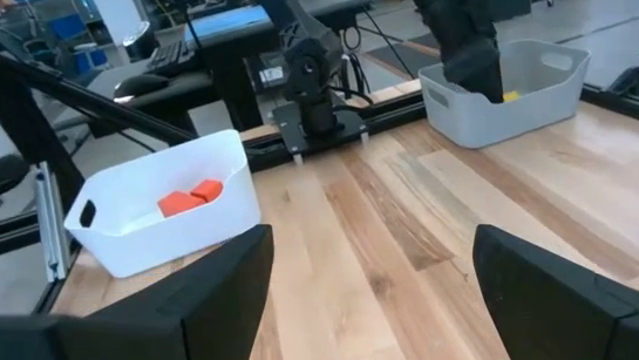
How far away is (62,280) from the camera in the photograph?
1.530 feet

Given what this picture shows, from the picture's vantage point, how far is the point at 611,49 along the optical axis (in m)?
2.667

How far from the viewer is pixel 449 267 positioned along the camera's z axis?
0.335m

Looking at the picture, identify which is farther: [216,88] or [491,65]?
[216,88]

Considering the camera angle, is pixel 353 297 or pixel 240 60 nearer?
pixel 353 297

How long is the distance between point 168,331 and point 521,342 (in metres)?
0.073

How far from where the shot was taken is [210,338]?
0.233 ft

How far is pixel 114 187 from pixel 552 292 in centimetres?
53.3

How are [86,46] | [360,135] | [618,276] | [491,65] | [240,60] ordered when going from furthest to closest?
1. [86,46]
2. [240,60]
3. [360,135]
4. [491,65]
5. [618,276]

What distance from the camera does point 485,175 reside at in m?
0.439

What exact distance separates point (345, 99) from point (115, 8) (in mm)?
4870

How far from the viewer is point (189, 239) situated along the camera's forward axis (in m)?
0.435

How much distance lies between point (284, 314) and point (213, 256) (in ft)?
0.896

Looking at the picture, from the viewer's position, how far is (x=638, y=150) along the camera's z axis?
1.336 feet

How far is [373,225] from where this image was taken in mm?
412

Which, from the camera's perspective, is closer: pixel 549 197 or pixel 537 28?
pixel 549 197

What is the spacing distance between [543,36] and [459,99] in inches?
136.42

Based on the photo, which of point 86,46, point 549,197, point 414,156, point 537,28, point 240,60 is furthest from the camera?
point 86,46

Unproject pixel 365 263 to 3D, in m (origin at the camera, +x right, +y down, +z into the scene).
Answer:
(0.045, 0.080, 0.367)

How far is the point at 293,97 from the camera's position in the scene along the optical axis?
1.807 feet

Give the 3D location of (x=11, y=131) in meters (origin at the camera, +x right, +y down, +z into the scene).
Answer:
(-0.376, -0.059, 0.482)

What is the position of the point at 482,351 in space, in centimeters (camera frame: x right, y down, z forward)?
(11.6, 12.1, 26.4)

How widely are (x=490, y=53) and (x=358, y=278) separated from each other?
0.942 ft
